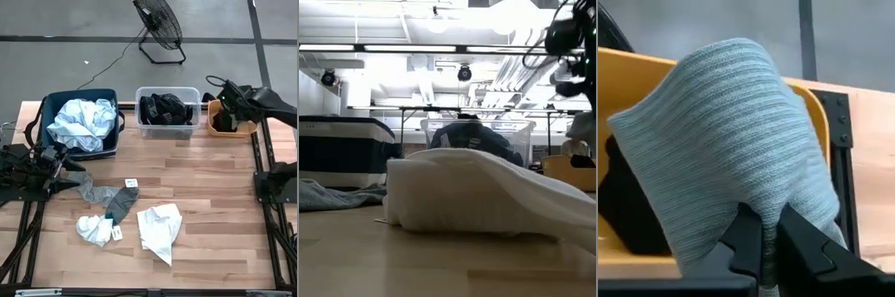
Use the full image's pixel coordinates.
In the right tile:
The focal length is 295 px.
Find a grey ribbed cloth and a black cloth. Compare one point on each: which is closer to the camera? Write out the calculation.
Grey ribbed cloth: pixel (748, 195), depth ~ 9.4 cm
Black cloth: pixel (631, 213), depth ~ 24.9 cm
Compare the depths: 9.4 < 24.9
Closer to the camera: grey ribbed cloth
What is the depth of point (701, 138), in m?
0.10
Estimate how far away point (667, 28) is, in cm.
120.7
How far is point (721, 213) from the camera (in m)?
0.10
